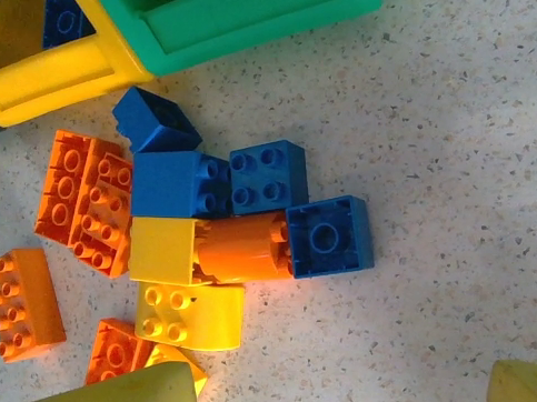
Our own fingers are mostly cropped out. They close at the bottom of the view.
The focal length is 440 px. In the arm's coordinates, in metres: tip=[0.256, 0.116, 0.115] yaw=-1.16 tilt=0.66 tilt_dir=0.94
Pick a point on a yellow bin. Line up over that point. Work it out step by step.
Yellow bin: at (43, 78)
Where the gripper would land: (427, 323)
Error right in the picture ≈ -0.193 m
Error up in the picture ≈ 0.127 m
Picture right, in the arm's axes = (cos(yaw), sin(yaw)) = (cos(-1.16), sin(-1.16)) = (0.399, -0.917)
Picture up, in the arm's axes = (-sin(yaw), cos(yaw)) = (0.917, 0.399)
Move = error right × picture right + error up × picture up = -0.193 × (0.399, -0.917) + 0.127 × (0.917, 0.399) = (0.039, 0.228) m
Target = tip + move = (0.256, 0.116) + (0.039, 0.228) = (0.295, 0.344) m
Distance to move = √(0.039² + 0.228²) = 0.231 m
Lined up to begin with (within 0.02 m)? 0.231 ≥ 0.02, so no
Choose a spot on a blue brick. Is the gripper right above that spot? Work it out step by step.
Blue brick: at (65, 20)
Where the gripper would land: (427, 323)
Error right in the picture ≈ -0.198 m
Error up in the picture ≈ 0.168 m
Picture right, in the arm's axes = (cos(yaw), sin(yaw)) = (cos(-1.16), sin(-1.16)) = (0.399, -0.917)
Picture up, in the arm's axes = (-sin(yaw), cos(yaw)) = (0.917, 0.399)
Move = error right × picture right + error up × picture up = -0.198 × (0.399, -0.917) + 0.168 × (0.917, 0.399) = (0.075, 0.249) m
Target = tip + move = (0.256, 0.116) + (0.075, 0.249) = (0.331, 0.365) m
Distance to move = √(0.075² + 0.249²) = 0.260 m
Lined up (within 0.02 m)? 0.260 ≥ 0.02, so no
